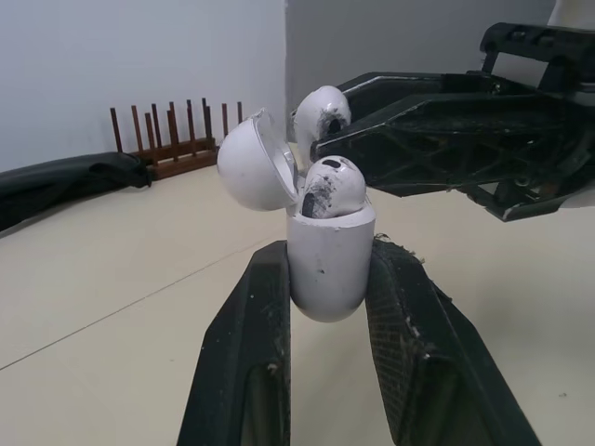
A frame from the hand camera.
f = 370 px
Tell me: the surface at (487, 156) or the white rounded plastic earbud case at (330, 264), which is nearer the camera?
white rounded plastic earbud case at (330, 264)
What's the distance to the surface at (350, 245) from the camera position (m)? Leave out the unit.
0.078
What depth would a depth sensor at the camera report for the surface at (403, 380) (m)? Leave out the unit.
0.064
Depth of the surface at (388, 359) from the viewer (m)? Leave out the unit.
0.071
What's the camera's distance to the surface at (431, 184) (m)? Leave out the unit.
0.107
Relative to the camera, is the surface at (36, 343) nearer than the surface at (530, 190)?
No
